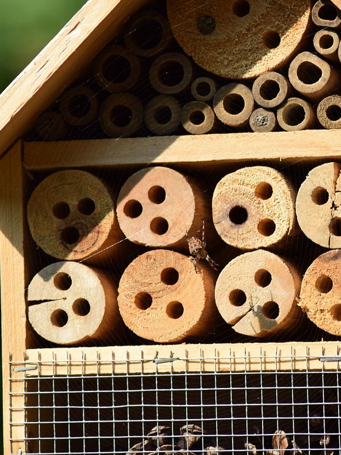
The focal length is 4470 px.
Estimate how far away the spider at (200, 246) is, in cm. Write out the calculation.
Edge pixels: (203, 222), (218, 268)
Actual size ~ 2.1 cm
Size in the image = sqrt((218 - 203)**2 + (268 - 222)**2) = 48 px
Depth = focal length * actual size / size in the image = 4470 * 2.1 / 48 = 195.6 cm
